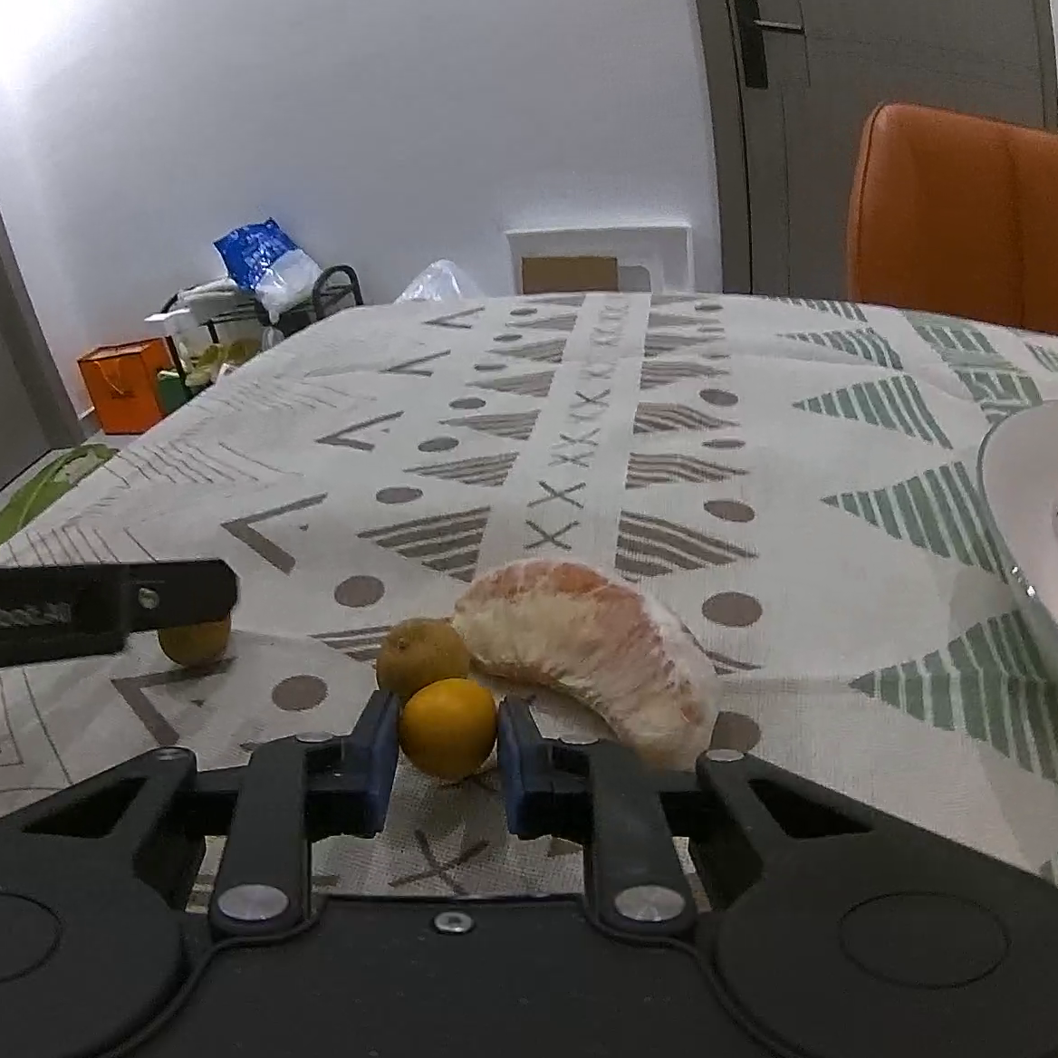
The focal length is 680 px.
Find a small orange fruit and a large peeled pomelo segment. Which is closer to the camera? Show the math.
Small orange fruit: pixel (448, 726), depth ≈ 13.0 cm
Large peeled pomelo segment: pixel (593, 651), depth ≈ 17.7 cm
Depths: 13.0 < 17.7
Closer: small orange fruit
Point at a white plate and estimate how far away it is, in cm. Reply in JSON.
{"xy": [1024, 529], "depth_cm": 16.0}
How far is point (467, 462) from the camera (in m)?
0.285
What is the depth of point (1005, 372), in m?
0.274
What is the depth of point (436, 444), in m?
0.304
